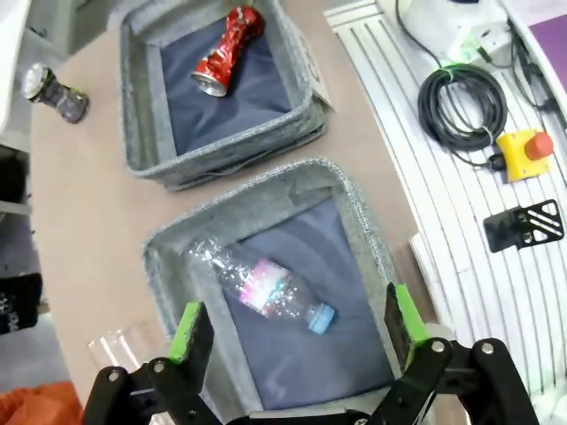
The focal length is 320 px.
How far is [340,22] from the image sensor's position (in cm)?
53.1

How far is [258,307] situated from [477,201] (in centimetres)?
38.3

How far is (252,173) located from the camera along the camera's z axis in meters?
0.39

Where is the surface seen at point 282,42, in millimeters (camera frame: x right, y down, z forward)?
(-2, -234, 385)

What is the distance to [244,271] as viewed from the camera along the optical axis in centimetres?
36.5

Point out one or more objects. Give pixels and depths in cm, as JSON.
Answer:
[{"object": "plastic bottle", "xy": [270, 289], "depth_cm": 31.1}, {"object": "red can", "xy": [225, 51], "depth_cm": 36.4}]

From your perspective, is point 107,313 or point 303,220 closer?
point 303,220

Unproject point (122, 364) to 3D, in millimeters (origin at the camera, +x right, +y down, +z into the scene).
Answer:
(-241, 220, 405)

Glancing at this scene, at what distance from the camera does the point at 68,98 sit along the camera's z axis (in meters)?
0.42

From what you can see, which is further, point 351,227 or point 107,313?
point 107,313

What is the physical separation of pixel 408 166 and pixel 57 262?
0.61 metres

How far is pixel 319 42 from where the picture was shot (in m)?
0.39

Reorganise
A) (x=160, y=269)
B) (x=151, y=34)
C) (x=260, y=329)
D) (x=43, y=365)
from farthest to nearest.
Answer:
1. (x=43, y=365)
2. (x=151, y=34)
3. (x=260, y=329)
4. (x=160, y=269)

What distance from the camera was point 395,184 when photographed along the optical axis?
350 millimetres

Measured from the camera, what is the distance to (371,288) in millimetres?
332

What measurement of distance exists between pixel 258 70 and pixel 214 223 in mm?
212

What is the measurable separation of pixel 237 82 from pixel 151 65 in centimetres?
15.7

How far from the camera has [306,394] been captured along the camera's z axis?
0.34m
